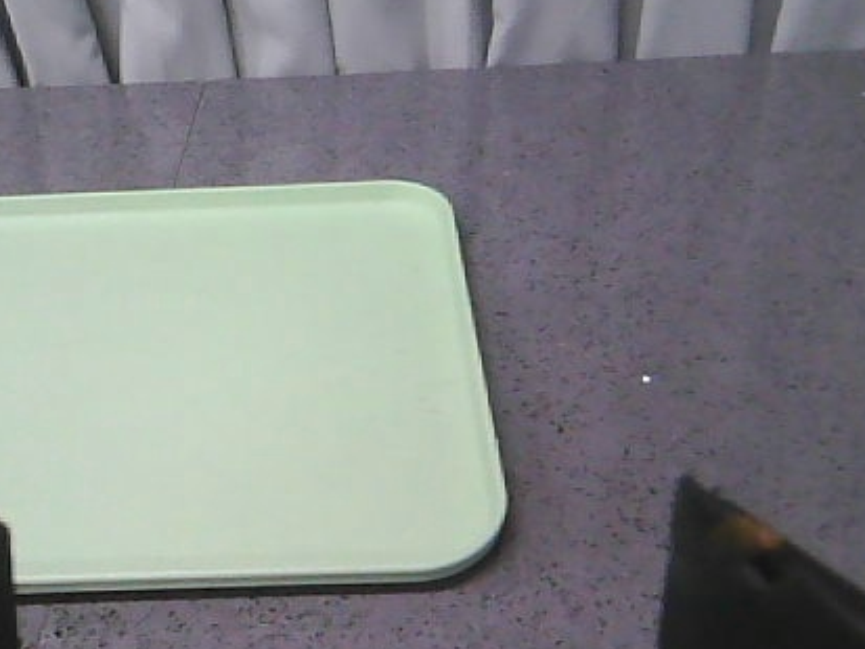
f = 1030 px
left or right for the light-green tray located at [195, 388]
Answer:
left
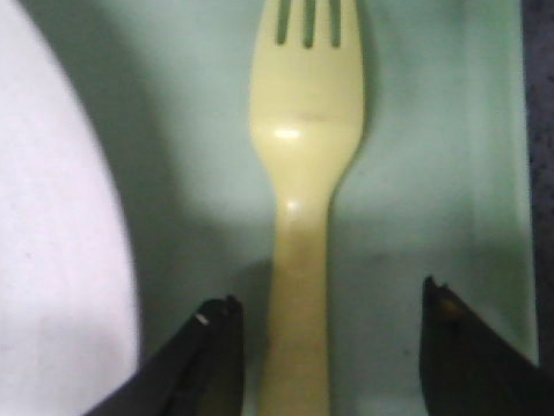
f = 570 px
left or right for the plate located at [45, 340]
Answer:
left
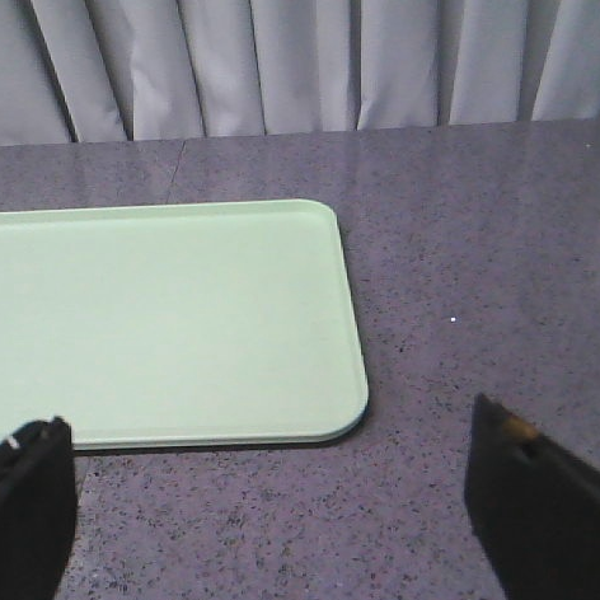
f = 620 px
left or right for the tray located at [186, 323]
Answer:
left
